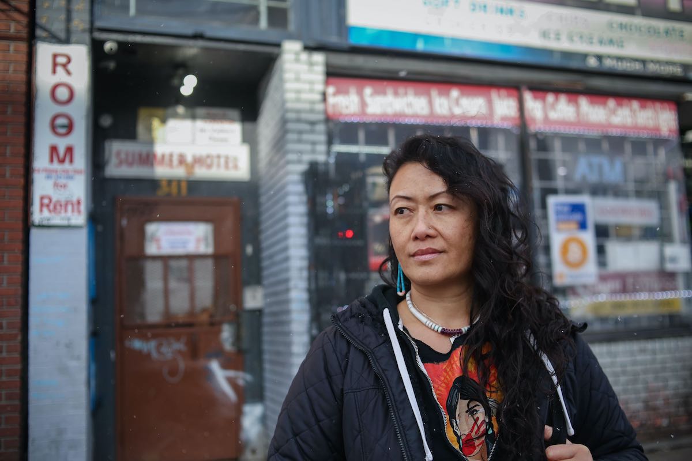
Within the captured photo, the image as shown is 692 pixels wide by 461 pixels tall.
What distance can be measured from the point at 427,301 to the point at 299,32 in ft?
12.7

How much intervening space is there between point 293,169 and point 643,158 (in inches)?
161

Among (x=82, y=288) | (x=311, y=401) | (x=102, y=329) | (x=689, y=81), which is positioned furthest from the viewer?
(x=689, y=81)

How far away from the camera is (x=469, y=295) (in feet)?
6.27

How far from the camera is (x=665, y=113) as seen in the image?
634 centimetres

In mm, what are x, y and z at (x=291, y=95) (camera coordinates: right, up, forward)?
(-507, 1253, 5055)

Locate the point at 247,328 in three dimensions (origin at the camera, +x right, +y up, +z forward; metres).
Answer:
(-1.00, -1.00, 5.50)

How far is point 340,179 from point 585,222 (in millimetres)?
2754

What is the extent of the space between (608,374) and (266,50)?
4.60 metres

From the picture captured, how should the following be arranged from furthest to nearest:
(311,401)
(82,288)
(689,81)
1. (689,81)
2. (82,288)
3. (311,401)

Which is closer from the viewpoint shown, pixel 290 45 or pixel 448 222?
pixel 448 222

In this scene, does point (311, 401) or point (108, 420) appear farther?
point (108, 420)

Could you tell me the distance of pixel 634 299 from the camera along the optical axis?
5.96 meters

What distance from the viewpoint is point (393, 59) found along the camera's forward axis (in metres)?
5.34

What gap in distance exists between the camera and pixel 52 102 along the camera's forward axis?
14.0 feet

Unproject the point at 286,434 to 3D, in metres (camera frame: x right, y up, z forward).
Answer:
(-0.18, -0.62, 1.64)

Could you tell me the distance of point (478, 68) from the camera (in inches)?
220

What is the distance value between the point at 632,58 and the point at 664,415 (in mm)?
3906

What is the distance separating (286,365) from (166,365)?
1.20 metres

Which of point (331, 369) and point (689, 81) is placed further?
point (689, 81)

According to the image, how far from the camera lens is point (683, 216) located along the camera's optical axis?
246 inches

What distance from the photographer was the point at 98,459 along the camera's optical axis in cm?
486

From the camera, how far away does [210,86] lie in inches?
218
